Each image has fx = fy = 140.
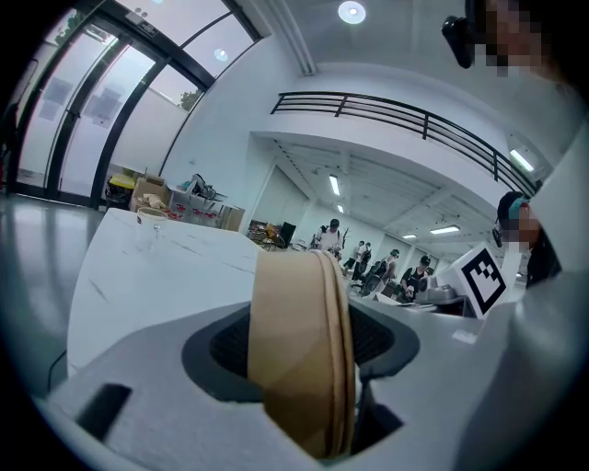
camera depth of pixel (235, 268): 0.41 m
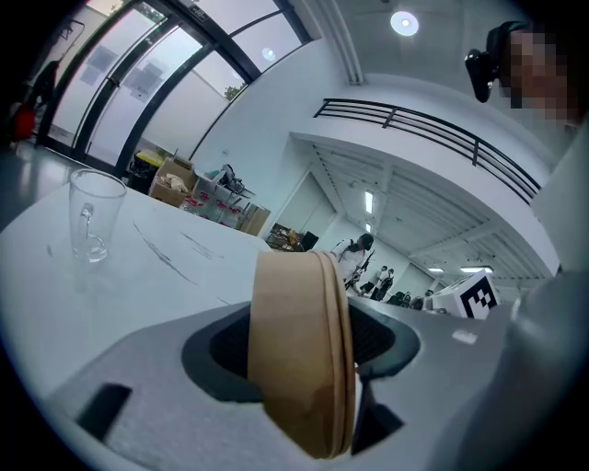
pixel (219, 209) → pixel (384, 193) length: 3.18 m
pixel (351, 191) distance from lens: 4.02 m
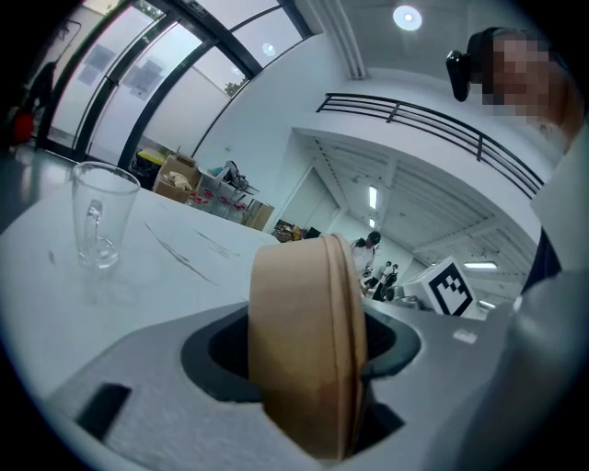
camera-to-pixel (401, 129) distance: 1.41 m
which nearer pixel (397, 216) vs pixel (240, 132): pixel (240, 132)
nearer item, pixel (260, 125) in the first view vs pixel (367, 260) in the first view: pixel (260, 125) in the first view
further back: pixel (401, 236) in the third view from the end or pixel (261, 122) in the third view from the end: pixel (401, 236) in the third view from the end
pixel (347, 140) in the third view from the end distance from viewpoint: 1.75 m
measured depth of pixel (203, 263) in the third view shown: 0.22 m
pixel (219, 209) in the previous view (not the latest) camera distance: 1.88 m
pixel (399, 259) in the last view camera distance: 4.47 m
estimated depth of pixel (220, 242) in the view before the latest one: 0.38 m
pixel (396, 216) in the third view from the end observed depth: 4.19 m
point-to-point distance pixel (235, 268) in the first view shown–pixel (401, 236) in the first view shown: 6.17 m
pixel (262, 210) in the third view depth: 3.04 m
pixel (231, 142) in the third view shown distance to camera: 1.94 m
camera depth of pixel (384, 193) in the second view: 2.68 m
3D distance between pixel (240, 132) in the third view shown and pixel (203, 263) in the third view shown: 2.56 m
